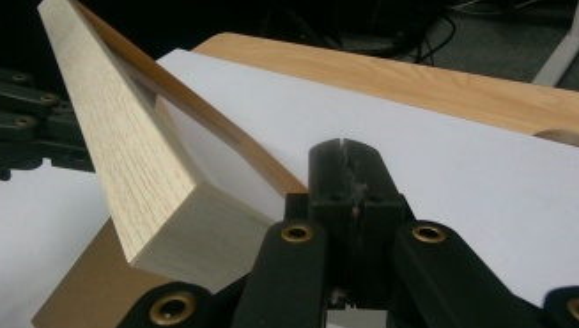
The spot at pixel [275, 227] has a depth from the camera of 7.4 centimetres.
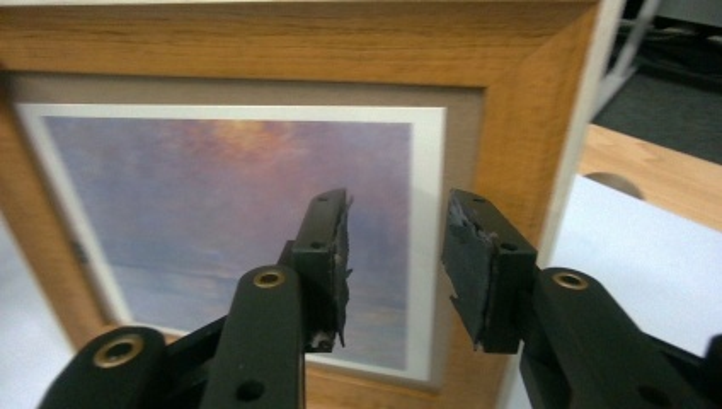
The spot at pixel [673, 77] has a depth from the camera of 140.1 centimetres.
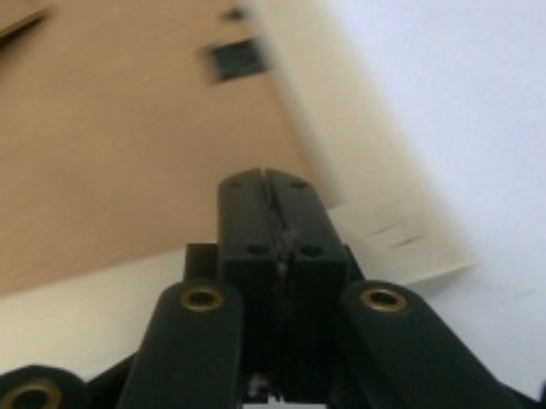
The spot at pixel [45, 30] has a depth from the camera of 17.7 centimetres.
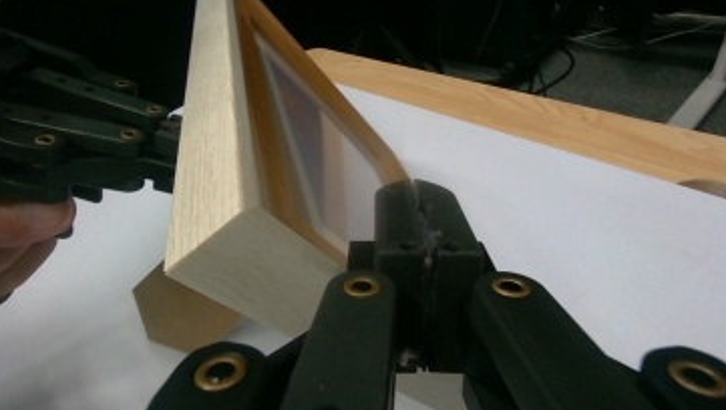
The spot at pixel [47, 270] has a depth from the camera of 37.1 centimetres.
